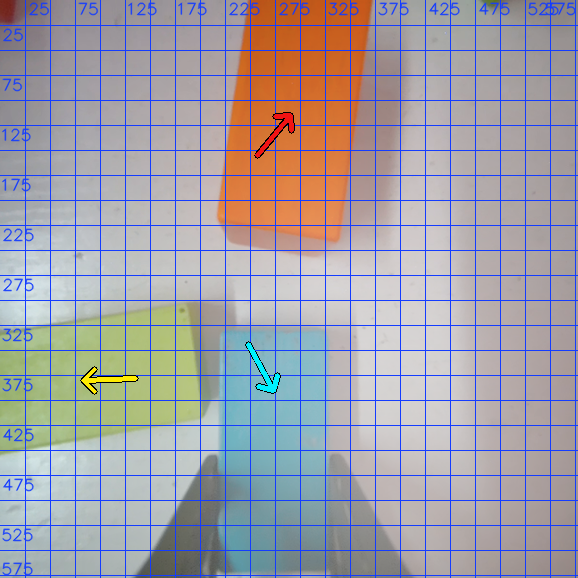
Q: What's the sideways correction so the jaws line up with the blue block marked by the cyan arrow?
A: 2 mm to the left
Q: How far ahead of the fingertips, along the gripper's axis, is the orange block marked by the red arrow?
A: roughly 23 mm
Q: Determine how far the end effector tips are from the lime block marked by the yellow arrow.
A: roughly 60 mm
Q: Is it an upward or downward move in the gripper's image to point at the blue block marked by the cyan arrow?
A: up
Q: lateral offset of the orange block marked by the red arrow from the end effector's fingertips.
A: 2 mm to the right
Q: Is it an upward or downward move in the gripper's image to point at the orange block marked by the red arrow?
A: up
